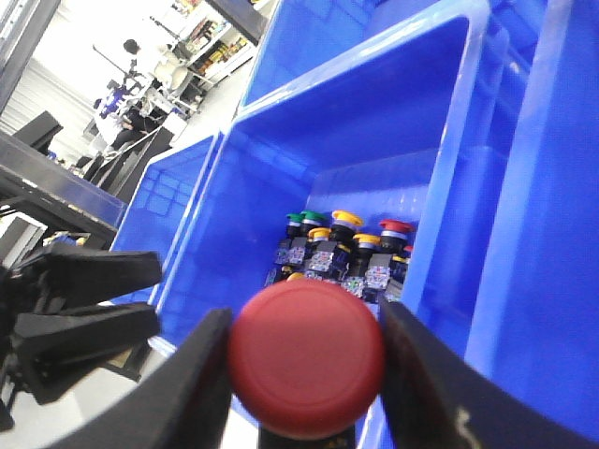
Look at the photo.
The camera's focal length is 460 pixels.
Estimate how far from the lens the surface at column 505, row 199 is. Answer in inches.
9.0 in
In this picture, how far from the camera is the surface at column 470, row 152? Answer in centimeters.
28.0 cm
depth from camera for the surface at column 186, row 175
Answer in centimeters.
100.3 cm
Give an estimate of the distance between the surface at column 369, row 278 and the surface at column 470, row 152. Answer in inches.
8.8 in
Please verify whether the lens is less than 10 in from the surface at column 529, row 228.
Yes
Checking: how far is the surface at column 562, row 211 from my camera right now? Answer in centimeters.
23.3 cm
